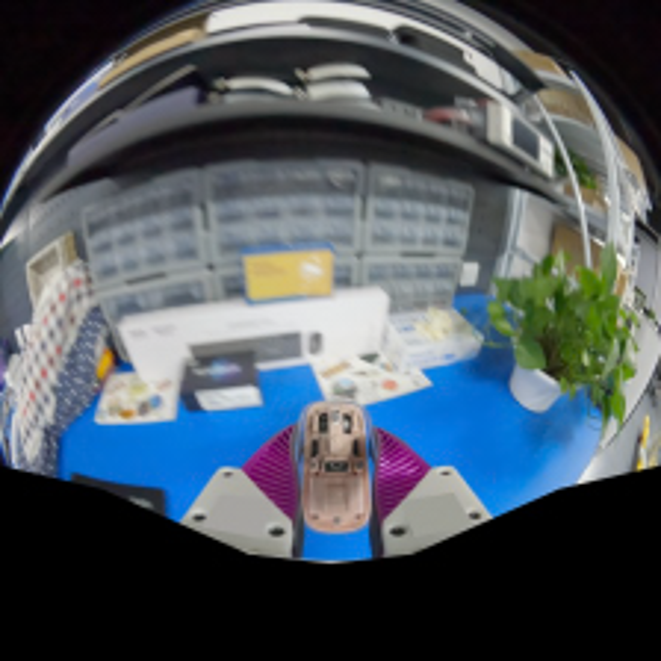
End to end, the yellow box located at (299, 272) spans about 0.14m.
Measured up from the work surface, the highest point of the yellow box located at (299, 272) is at 0.23m.
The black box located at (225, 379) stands 0.06m high.
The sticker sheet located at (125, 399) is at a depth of 0.39m.
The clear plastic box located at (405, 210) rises 0.37m from the work surface.
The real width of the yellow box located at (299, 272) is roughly 0.08m.
